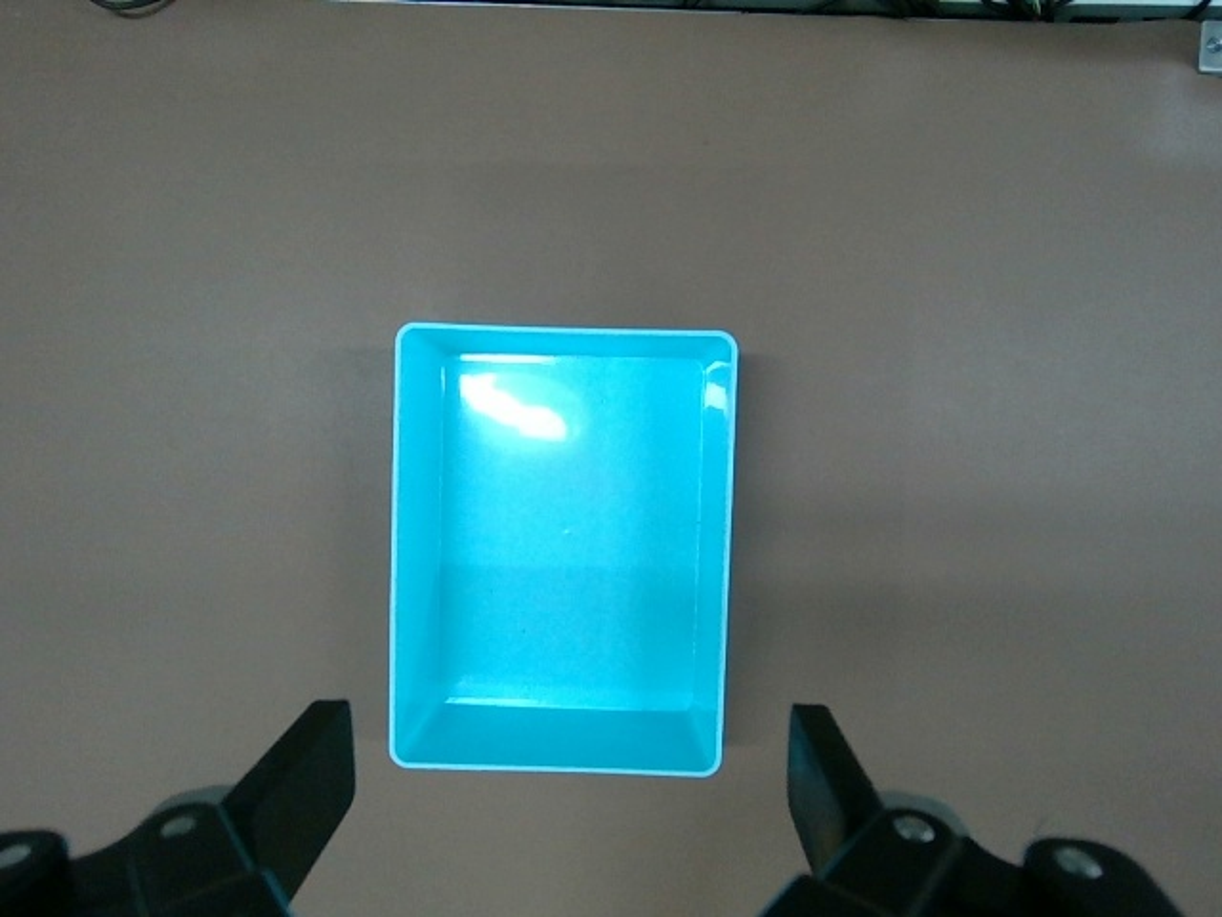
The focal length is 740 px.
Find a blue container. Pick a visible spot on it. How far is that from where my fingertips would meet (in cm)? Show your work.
Where the fingertips would meet: pixel (570, 746), depth: about 16.4 cm
Blue container: pixel (562, 495), depth: about 62.7 cm
Ahead = object depth - fingertip depth = 62.7 - 16.4 = 46.3 cm
Right of the fingertips: about -3.6 cm
Down from the fingertips: about -3.8 cm
Straight-line distance = sqrt(ahead^2 + right^2 + down^2) = sqrt(46.3^2 + (-3.6)^2 + (-3.8)^2) = 46.6 cm
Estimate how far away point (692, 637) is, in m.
0.632
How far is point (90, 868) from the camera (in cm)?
10.3
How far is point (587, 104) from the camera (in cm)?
61.5
